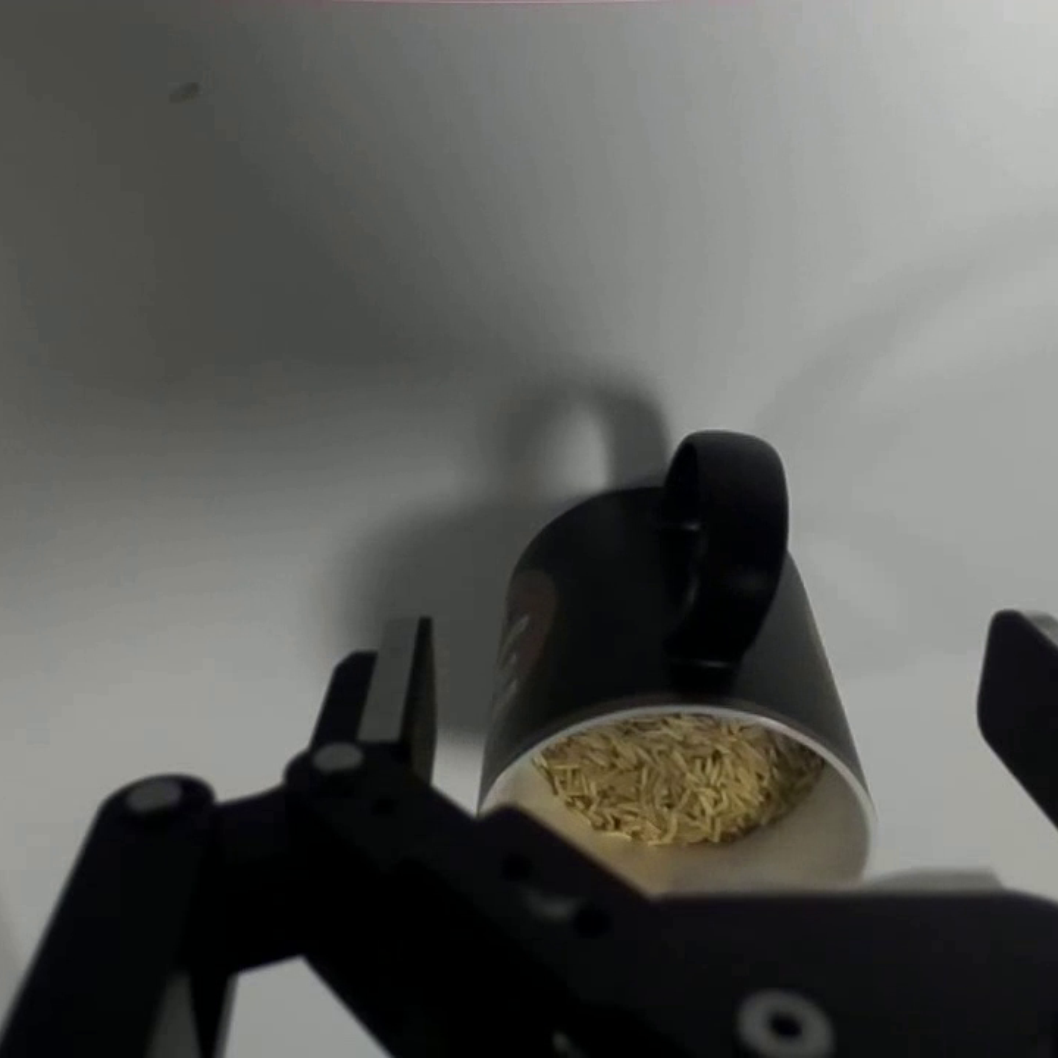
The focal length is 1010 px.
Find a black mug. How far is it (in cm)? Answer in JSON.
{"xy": [660, 619], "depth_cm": 22.9}
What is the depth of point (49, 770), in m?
0.363
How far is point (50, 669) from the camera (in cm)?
33.6
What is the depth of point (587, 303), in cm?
25.2
